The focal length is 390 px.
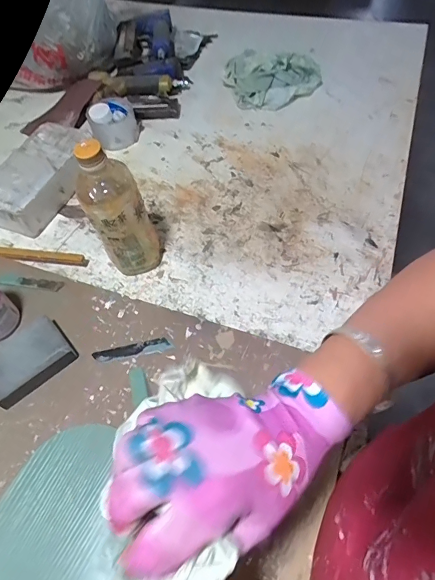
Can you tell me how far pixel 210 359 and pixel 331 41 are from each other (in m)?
0.705

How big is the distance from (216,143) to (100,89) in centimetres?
27.0

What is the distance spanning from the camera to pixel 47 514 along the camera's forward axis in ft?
1.284

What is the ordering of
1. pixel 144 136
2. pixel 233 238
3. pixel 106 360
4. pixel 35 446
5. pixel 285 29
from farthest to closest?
pixel 285 29 > pixel 144 136 > pixel 233 238 > pixel 106 360 > pixel 35 446

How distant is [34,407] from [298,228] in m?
0.432

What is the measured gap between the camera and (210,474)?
201 mm

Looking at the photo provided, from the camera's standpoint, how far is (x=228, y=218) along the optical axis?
62.4 cm

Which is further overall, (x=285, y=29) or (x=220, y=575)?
(x=285, y=29)

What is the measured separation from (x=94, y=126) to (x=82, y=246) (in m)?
0.246

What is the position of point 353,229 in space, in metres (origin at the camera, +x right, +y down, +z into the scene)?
(0.205, -0.092, 0.595)

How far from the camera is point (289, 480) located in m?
0.216

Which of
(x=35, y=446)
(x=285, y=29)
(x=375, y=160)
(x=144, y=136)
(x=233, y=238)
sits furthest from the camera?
(x=285, y=29)

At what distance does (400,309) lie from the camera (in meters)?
0.282

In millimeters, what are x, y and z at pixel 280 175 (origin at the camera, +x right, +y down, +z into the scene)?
(106, -192, 662)

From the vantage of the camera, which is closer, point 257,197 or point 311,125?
point 257,197

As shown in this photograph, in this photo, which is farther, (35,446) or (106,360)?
(106,360)

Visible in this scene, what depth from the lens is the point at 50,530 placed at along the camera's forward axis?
383 millimetres

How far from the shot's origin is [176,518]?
0.624 ft

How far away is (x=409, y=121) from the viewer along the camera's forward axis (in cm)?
66.2

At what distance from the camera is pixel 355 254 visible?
1.865ft

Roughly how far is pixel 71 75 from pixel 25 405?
687mm

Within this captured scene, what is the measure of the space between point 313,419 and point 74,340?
0.357 m

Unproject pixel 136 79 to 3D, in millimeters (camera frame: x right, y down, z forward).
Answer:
(-173, -450, 845)
